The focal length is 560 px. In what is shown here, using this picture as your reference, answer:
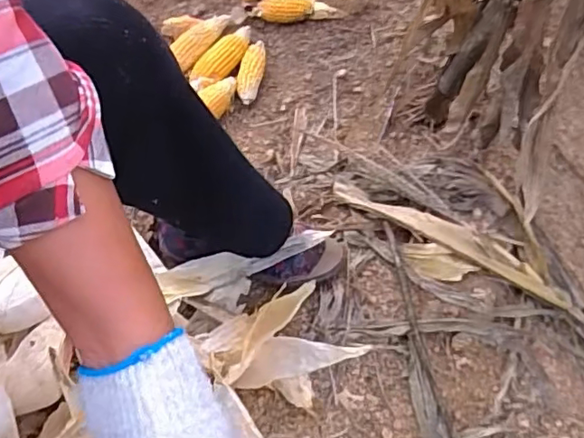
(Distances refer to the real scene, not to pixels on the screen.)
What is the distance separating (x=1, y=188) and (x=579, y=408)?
761 mm

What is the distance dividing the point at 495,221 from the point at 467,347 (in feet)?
0.55

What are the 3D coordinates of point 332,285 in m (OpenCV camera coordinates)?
(0.047, 0.079, 0.719)

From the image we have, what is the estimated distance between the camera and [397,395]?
0.71 metres

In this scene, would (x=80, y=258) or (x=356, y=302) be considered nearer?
(x=80, y=258)

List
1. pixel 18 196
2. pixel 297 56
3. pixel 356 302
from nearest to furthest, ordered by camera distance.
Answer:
pixel 18 196
pixel 356 302
pixel 297 56

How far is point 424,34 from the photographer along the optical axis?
767 mm

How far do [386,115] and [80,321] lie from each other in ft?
2.11

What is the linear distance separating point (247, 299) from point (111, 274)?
465mm

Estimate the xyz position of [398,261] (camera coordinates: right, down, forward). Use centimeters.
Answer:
(13.4, 5.0, 75.1)

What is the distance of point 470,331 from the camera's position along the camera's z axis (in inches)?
29.01

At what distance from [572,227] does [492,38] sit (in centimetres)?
35.3

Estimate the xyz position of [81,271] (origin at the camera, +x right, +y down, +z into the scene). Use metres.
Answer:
(-0.104, 0.025, 0.271)

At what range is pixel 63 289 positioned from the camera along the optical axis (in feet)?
0.91

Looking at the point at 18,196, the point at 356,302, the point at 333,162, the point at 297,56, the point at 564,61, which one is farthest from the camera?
the point at 297,56

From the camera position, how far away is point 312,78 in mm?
881

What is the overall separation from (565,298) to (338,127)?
0.38 meters

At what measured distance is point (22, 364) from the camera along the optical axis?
1.954 feet

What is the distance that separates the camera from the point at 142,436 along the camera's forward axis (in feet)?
0.88

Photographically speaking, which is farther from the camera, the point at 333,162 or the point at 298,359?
the point at 333,162

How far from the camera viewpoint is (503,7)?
615 mm

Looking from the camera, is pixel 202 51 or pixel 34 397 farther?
pixel 202 51

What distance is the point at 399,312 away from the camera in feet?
2.44
